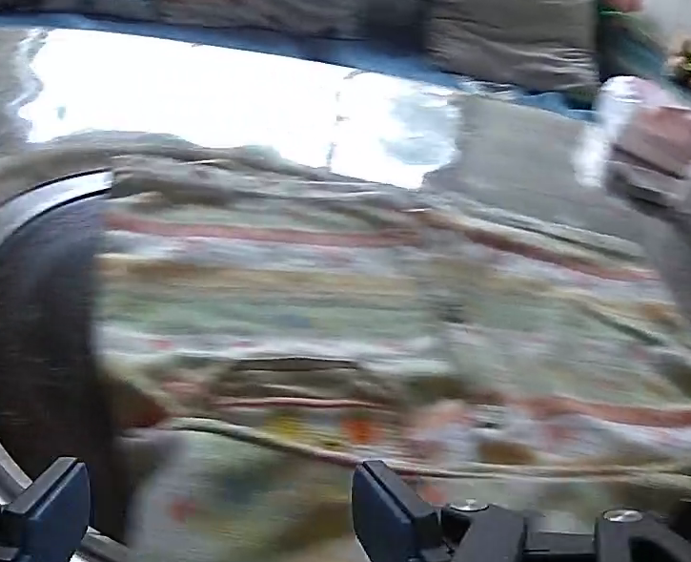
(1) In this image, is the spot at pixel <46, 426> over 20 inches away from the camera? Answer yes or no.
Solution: no
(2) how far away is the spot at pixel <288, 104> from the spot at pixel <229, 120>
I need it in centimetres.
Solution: 6.5 centimetres
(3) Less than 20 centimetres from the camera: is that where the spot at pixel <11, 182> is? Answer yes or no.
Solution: no
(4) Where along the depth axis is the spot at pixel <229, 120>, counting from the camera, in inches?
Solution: Estimated at 17.2 inches.
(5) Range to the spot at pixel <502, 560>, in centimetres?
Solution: 8.9 centimetres or so.
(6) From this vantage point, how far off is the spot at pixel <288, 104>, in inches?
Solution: About 19.2 inches from the camera.
